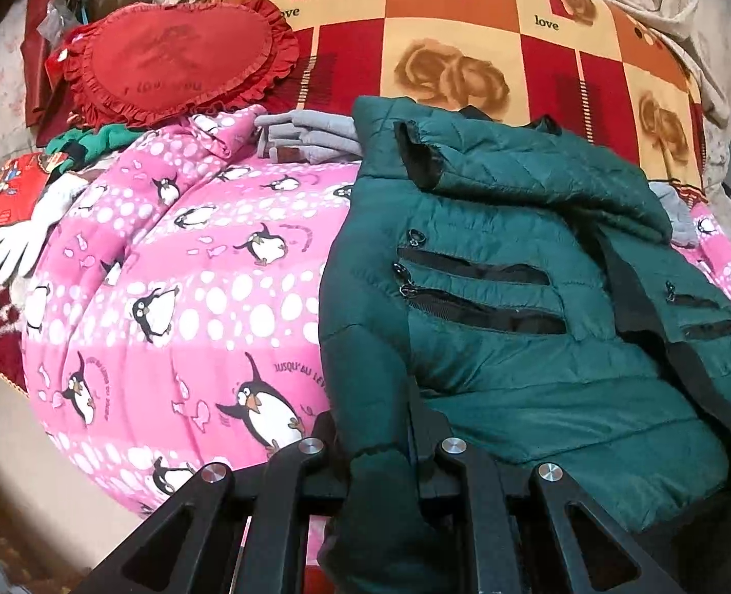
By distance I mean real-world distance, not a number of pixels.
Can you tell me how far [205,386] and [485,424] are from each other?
16.3cm

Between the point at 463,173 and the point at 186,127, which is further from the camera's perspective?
the point at 186,127

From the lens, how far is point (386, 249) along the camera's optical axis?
0.617 feet

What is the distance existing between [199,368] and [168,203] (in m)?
0.270

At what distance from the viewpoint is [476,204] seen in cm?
25.1

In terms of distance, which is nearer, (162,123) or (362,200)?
(362,200)

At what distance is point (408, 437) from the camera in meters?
0.085

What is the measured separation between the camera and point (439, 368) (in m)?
0.147

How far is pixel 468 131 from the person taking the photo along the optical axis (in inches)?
11.12

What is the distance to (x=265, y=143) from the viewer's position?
45.2 cm

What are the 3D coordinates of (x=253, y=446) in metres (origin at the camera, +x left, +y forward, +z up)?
(0.066, 0.159, -0.085)

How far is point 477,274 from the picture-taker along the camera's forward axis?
192mm

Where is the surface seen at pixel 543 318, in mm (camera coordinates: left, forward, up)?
(-108, 170, -12)

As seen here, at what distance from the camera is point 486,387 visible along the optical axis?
14.6 cm

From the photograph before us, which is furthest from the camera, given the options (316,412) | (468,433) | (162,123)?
(162,123)

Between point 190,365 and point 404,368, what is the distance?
15.1 cm

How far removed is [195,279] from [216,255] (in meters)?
0.033

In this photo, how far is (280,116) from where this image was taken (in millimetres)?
409

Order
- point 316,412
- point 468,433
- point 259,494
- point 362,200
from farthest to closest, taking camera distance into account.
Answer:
1. point 362,200
2. point 316,412
3. point 468,433
4. point 259,494

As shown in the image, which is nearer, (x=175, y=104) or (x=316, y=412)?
(x=316, y=412)

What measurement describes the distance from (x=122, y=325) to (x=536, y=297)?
12.10 inches

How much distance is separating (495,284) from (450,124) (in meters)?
0.201

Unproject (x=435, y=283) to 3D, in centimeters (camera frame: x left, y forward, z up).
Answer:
(-4.1, 18.1, 0.8)
